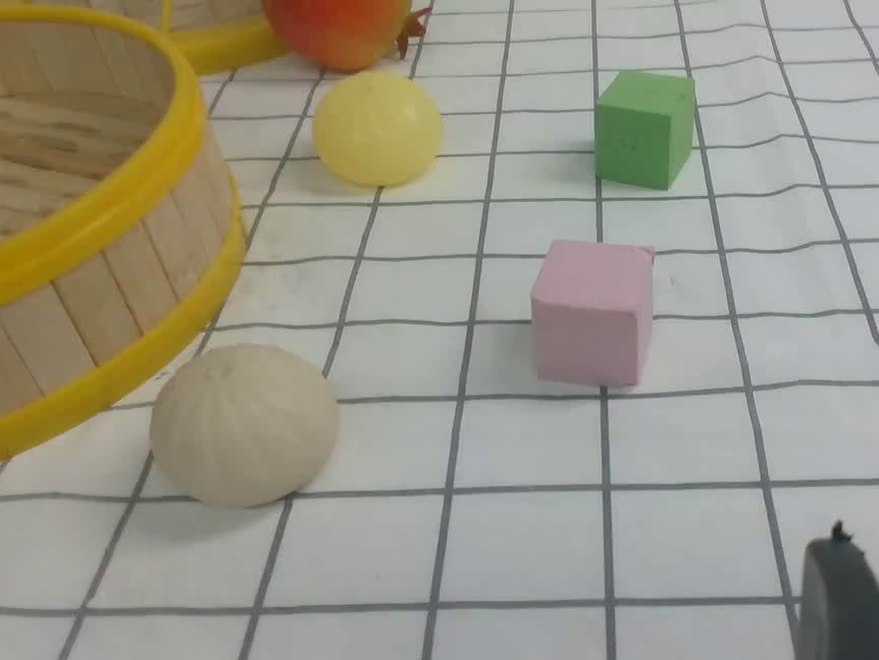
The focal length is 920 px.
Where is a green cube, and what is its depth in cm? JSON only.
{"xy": [647, 100], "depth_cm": 38.0}
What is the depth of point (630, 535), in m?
0.262
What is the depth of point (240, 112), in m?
0.459
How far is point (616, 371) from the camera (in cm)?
30.1
